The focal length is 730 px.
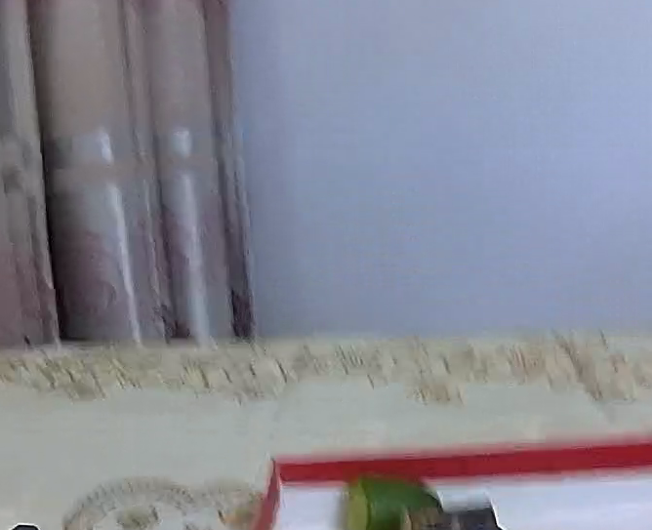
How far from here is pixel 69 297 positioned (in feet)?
2.876

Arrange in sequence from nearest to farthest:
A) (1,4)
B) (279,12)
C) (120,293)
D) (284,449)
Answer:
1. (284,449)
2. (1,4)
3. (120,293)
4. (279,12)

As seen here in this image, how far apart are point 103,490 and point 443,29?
0.944 metres

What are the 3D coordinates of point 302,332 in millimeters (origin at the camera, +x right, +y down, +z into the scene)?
(-43, 121, 1319)

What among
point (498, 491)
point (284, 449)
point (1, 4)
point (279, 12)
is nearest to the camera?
point (498, 491)

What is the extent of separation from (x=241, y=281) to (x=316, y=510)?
1.002m

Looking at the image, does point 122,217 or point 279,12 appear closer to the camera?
point 122,217

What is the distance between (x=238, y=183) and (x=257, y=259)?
14.2cm

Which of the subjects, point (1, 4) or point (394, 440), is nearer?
point (394, 440)

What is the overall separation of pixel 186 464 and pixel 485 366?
0.228 metres

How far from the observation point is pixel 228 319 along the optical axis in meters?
1.219

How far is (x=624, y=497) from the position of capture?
12.30 inches

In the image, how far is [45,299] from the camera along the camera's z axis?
0.843m

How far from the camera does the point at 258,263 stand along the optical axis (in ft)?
4.368

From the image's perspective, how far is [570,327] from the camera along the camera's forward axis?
1.114 meters

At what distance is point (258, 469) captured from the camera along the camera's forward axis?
37.3 centimetres

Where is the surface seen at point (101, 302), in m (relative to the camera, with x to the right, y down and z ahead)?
(-0.278, 0.043, 0.878)

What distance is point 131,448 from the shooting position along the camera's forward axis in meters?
0.402

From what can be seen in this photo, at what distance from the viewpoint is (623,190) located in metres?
1.033

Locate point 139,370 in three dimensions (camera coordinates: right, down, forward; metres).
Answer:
(-0.138, 0.077, 0.524)

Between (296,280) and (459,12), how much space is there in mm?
547

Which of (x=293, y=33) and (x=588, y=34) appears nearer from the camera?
(x=588, y=34)

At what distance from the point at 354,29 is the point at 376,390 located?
33.25 inches
